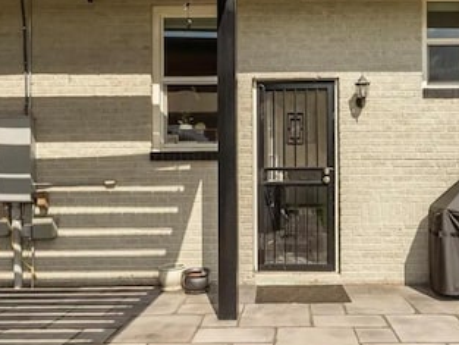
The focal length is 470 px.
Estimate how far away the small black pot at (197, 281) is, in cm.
478.1
